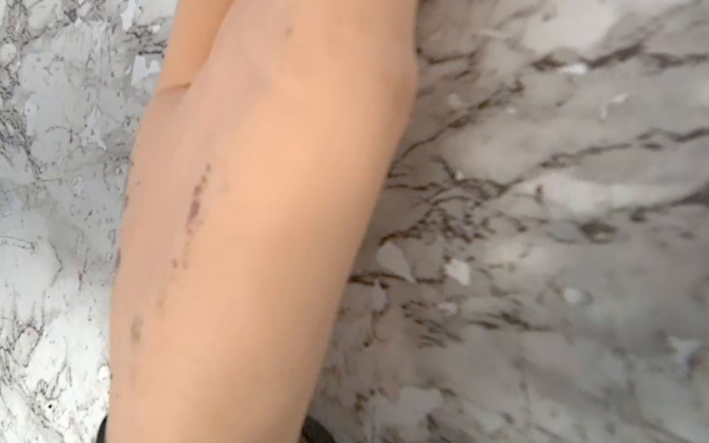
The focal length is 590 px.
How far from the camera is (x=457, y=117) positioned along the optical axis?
12.8cm

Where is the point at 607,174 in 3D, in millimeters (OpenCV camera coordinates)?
(39, -7, 113)

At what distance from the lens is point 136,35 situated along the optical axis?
0.648 ft

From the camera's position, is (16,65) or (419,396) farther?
(16,65)

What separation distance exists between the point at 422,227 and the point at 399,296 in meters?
0.01

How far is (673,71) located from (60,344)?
0.664ft

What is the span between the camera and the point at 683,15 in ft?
0.36

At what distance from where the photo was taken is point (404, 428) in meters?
0.13

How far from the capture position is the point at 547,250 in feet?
0.38

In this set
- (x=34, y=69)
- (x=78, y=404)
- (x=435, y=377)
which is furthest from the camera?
(x=34, y=69)

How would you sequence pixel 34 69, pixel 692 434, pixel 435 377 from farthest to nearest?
pixel 34 69 → pixel 435 377 → pixel 692 434

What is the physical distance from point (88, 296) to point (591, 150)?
165 mm

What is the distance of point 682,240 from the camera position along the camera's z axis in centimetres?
10.7

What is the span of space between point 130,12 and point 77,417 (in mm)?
141

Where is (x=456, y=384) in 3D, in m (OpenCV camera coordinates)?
(0.018, 0.029, 0.123)

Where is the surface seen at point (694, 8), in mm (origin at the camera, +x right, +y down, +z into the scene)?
(48, -30, 109)

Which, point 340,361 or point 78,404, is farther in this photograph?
point 78,404

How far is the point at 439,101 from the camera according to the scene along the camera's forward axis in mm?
130

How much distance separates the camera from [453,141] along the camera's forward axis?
0.13m

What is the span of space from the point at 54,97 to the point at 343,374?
0.17 meters

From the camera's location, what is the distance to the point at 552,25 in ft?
0.39

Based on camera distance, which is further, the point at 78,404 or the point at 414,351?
the point at 78,404
